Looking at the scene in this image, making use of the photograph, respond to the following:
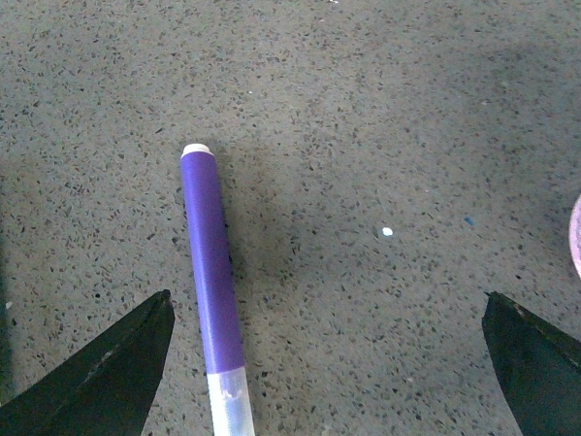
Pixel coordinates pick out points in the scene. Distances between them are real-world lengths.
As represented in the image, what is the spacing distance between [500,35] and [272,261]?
173mm

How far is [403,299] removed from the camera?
16.8cm

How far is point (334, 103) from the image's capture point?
195 mm

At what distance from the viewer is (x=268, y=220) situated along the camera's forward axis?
0.582 feet

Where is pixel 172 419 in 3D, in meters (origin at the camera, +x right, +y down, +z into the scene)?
(-0.048, 0.081, 0.153)

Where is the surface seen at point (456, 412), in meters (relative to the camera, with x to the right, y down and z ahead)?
(0.068, 0.079, 0.155)

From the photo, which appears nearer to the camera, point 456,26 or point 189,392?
point 189,392

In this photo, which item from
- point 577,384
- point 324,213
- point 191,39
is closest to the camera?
point 577,384

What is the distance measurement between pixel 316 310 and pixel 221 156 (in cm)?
8.4

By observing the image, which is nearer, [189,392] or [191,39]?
[189,392]

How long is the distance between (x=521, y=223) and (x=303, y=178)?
104 mm

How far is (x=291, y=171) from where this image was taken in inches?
7.27

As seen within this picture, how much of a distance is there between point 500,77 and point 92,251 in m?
0.218

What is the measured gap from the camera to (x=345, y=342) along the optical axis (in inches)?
6.40

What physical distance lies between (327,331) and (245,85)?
4.97 inches

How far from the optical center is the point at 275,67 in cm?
20.1

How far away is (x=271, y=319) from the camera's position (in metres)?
0.165

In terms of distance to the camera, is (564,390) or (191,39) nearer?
(564,390)

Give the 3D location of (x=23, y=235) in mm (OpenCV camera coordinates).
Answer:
(-121, 8, 174)

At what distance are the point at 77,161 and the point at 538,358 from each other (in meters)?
0.195

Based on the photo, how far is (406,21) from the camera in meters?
0.211

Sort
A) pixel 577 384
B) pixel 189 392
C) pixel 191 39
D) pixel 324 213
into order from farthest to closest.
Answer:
pixel 191 39
pixel 324 213
pixel 189 392
pixel 577 384

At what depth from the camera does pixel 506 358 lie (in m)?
0.090
